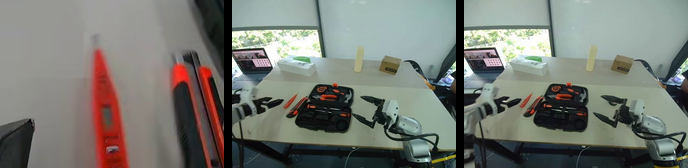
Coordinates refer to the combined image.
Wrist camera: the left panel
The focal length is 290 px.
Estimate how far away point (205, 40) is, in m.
0.211
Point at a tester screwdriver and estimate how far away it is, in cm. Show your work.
Pixel: (108, 129)
Opposite edges: (93, 115), (119, 111)
Size in pixels = √((119 - 93)² + (115 - 111)²) = 26 px
True size ≈ 1.5 cm
Depth = focal length · true size / size in pixels = 290 · 1.5 / 26 = 16.7 cm
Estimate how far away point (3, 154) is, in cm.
7.5
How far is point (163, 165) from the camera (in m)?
0.157
